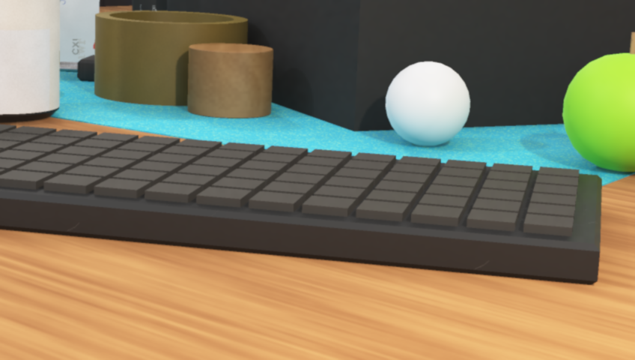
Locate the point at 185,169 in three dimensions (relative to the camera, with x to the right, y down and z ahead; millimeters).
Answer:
(-51, -4, 525)

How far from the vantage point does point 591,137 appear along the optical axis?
0.632 meters

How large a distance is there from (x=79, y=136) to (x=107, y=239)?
118mm

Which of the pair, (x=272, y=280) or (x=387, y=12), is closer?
(x=272, y=280)

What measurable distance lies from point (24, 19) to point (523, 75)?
278 millimetres

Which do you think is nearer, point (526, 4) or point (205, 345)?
point (205, 345)

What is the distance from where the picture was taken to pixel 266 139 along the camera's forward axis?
697 millimetres

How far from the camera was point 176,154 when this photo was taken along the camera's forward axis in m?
0.558

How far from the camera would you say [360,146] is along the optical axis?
689 mm

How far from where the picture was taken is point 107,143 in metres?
0.573

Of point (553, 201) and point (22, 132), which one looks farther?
point (22, 132)

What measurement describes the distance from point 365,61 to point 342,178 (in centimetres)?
21.9

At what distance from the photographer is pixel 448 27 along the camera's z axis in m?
0.749

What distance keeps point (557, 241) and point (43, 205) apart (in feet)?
0.587

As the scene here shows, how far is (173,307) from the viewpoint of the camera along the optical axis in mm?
404

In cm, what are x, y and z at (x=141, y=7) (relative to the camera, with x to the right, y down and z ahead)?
(-13.3, -13.0, 103.1)

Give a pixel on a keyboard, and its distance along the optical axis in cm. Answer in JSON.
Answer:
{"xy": [304, 203], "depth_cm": 47.3}

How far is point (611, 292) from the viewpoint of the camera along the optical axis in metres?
0.441
